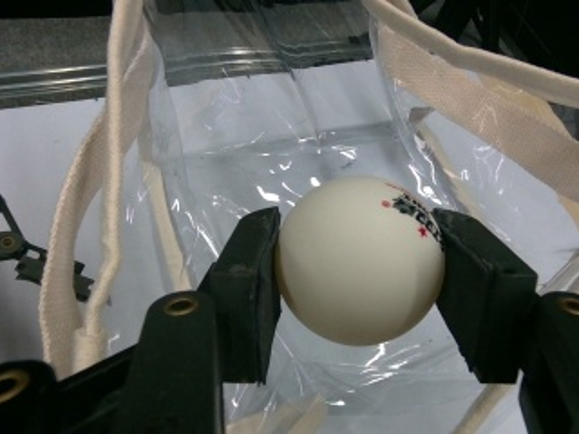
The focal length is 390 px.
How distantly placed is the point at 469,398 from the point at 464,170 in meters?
0.192

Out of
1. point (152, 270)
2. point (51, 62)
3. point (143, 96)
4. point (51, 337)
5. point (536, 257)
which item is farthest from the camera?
point (51, 62)

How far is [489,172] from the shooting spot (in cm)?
34.8

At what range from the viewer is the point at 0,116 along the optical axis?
0.308 metres

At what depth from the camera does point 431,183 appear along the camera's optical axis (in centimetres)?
33.6

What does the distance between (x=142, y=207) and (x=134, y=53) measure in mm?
169

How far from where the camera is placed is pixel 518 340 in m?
0.069

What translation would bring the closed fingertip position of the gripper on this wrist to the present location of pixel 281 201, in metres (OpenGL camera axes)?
(-0.024, 0.019, -0.201)

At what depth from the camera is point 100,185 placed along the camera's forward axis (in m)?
0.149

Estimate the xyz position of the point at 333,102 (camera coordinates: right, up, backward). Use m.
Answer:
(0.041, 0.105, -0.358)

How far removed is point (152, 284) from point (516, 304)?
24.5cm

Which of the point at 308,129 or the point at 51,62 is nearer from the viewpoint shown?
the point at 308,129

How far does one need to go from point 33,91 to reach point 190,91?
3.207ft

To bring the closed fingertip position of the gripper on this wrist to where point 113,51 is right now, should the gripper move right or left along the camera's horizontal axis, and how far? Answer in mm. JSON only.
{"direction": "left", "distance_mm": 68}

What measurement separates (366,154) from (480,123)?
133mm

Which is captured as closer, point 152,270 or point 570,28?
point 152,270

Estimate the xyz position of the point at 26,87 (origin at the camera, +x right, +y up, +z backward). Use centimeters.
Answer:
(-69.0, 34.1, -109.3)

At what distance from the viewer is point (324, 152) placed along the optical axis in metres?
0.337

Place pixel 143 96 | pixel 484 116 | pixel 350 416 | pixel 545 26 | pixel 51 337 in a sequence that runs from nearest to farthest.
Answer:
pixel 51 337 < pixel 143 96 < pixel 484 116 < pixel 350 416 < pixel 545 26

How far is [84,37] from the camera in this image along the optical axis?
120.5cm

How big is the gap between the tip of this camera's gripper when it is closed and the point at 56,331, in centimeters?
9.0

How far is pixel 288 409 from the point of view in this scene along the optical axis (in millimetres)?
219

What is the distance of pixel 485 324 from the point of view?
69 mm

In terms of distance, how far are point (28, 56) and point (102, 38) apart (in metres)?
0.201

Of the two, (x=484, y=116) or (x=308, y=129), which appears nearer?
(x=484, y=116)

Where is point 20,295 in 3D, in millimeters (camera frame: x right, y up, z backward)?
(-167, -49, -260)

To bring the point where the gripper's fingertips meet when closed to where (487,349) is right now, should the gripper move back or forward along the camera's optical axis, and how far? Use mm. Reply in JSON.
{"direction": "back", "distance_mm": 41}
